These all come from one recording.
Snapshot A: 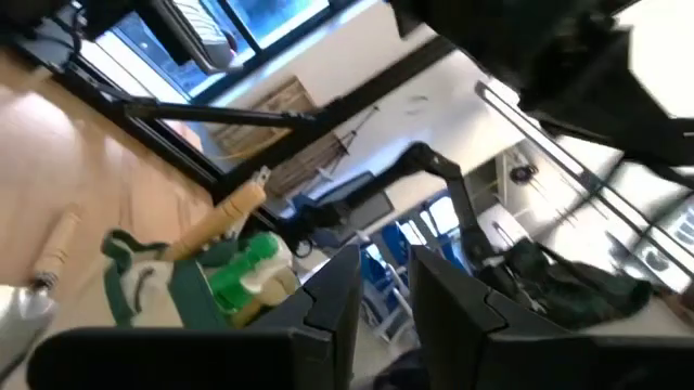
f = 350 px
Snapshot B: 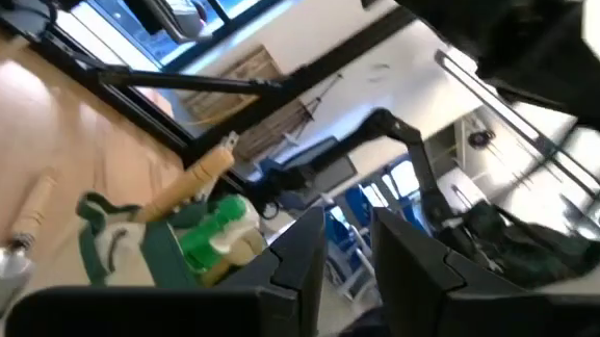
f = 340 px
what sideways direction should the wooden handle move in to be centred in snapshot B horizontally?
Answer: right
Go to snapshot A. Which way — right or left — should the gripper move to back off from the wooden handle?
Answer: right
